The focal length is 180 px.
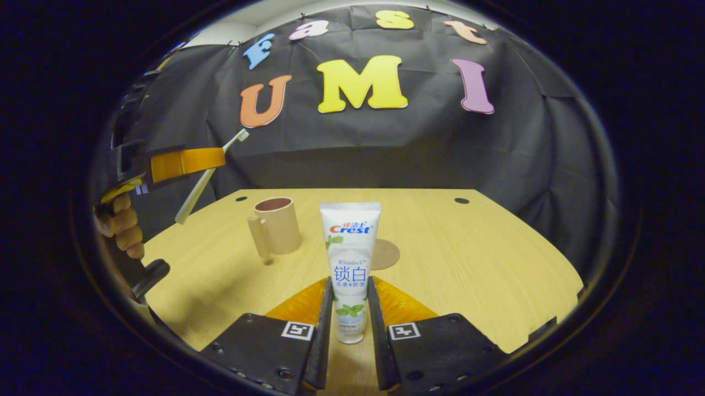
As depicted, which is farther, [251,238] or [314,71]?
[314,71]

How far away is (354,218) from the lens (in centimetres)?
10.2

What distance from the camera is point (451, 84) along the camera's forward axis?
0.453m

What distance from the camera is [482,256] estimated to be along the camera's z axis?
10.25 inches

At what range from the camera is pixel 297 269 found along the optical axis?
0.897ft

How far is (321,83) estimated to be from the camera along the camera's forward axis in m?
0.591

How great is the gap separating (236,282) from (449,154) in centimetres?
77.8

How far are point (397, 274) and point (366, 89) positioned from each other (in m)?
0.718

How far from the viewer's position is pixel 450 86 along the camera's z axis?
0.459 meters

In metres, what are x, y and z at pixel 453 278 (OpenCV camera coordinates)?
(0.160, 0.138, 0.226)

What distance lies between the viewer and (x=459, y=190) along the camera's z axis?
2.101 feet

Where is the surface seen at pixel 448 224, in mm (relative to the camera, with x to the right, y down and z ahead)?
(239, 63, 402)

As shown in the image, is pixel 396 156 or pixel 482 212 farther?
pixel 396 156

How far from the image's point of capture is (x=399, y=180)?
0.688m

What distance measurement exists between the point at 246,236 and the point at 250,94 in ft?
2.800

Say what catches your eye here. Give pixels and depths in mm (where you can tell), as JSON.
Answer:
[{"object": "flat round tan coaster", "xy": [385, 253], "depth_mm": 315}, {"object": "white toothpaste tube", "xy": [351, 258], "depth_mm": 110}, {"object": "light wooden desktop", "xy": [468, 258], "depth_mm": 264}, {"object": "slim white plastic toothbrush", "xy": [205, 180]}, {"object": "tan cylindrical cup", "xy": [277, 225], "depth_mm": 292}]

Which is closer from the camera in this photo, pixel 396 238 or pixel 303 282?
pixel 303 282

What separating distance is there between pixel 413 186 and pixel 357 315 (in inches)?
25.08
